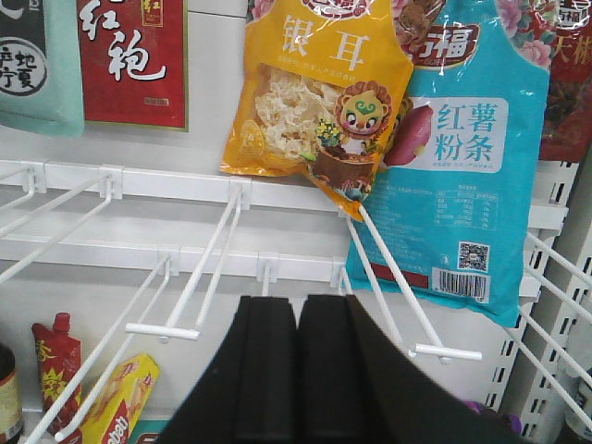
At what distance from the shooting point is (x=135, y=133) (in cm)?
53.4

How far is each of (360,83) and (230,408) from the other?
400 mm

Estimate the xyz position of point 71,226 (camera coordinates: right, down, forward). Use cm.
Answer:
(-27.7, 1.6, 56.4)

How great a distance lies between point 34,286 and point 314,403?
2.045 feet

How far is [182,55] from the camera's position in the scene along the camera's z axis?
46.3cm

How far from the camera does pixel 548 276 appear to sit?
64.5cm

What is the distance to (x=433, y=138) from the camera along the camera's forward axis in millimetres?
450

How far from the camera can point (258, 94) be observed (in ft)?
1.617

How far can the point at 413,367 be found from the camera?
87mm

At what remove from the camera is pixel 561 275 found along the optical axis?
629 millimetres

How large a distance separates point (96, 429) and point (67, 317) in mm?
143

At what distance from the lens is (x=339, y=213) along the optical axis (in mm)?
551

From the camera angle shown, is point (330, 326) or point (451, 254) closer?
point (330, 326)

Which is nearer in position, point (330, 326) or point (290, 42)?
point (330, 326)

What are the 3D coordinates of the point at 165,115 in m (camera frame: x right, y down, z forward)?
(-0.140, -0.104, 0.483)

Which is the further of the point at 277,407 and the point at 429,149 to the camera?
the point at 429,149

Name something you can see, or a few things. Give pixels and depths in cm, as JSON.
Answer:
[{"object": "yellow box", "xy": [121, 403], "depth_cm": 56.1}, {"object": "blue pouch", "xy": [457, 156], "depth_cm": 45.1}, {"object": "yellow pouch", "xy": [320, 102], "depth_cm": 45.7}]

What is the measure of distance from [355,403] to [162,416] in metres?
0.663
